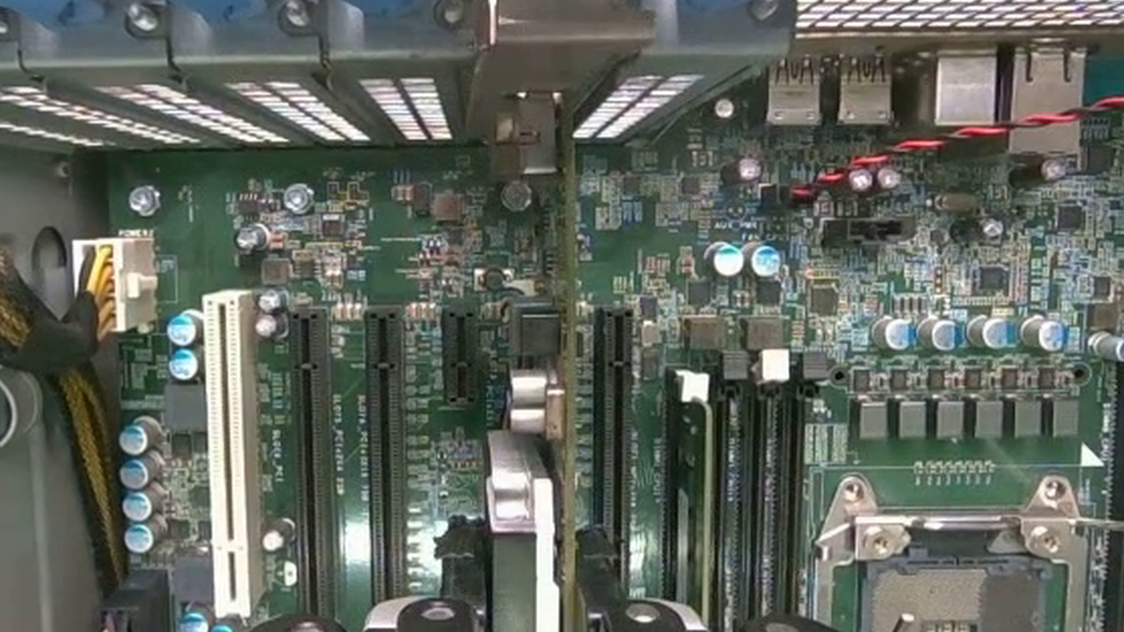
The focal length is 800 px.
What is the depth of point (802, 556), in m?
0.219
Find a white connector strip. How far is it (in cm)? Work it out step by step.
Position in the image: (229, 309)
Edges: (228, 291), (238, 616)
Size in pixels = sqrt((238 - 228)^2 + (616 - 291)^2) = 325 px
Physical size ≈ 8.6 cm
Depth = focal length * physical size / size in pixels = 800 * 8.6 / 325 = 21.2 cm
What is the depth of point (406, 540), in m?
0.220
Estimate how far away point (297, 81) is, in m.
0.119
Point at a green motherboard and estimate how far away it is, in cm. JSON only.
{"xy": [915, 427], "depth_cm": 21.1}
